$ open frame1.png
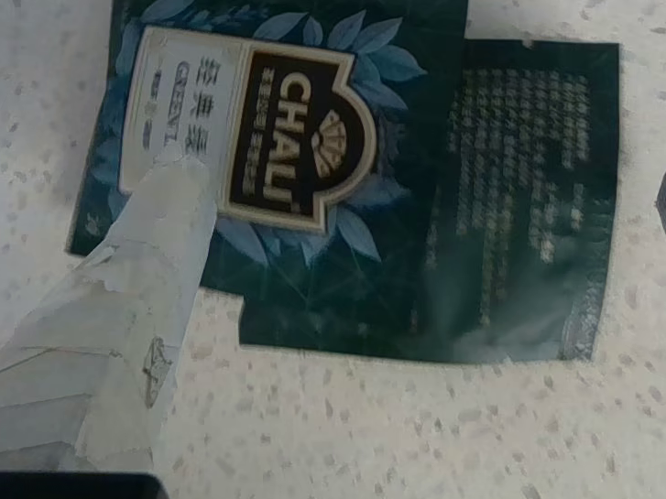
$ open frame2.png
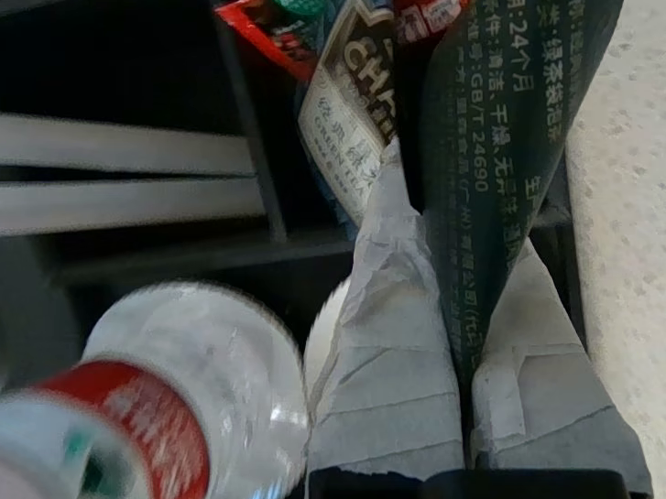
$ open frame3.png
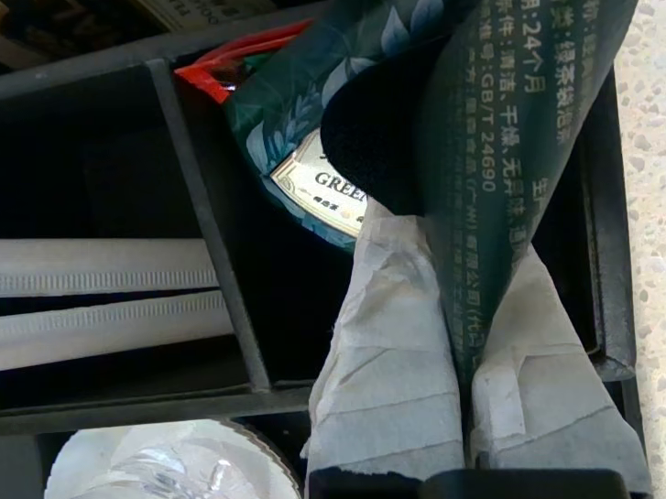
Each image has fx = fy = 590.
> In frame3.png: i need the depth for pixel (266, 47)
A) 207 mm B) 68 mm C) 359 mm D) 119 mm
D
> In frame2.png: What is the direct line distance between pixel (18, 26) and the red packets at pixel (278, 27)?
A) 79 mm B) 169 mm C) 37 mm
A
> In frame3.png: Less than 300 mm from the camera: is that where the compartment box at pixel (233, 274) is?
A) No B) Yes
B
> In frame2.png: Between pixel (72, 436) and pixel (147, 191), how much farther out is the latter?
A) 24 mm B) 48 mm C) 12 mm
B
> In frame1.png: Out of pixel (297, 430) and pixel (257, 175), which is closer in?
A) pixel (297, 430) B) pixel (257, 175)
B
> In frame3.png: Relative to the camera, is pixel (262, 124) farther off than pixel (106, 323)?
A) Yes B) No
B
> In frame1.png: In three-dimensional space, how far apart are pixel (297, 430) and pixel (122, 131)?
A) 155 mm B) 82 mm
B
